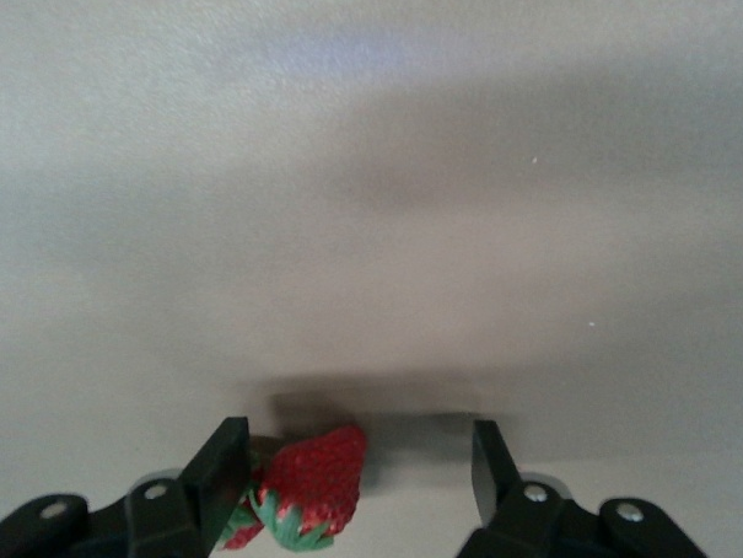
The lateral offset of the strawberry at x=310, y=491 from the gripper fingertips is 0.6 inches left.
